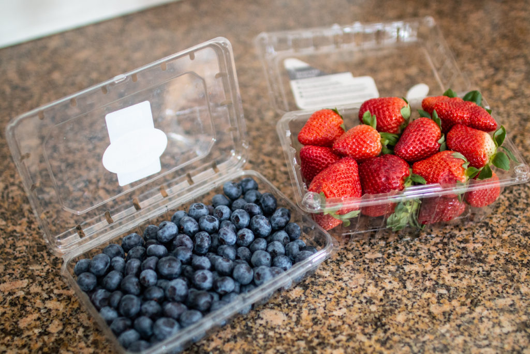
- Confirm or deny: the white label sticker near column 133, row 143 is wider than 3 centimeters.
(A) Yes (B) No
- (A)
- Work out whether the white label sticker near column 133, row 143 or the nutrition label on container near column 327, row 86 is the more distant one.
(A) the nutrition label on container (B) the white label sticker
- (A)
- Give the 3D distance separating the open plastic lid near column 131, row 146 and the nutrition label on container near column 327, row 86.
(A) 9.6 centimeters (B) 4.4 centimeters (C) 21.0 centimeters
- (C)
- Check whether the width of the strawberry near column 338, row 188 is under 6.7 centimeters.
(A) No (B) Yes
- (B)
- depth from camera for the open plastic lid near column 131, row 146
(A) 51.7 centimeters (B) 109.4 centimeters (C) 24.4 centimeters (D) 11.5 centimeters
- (A)
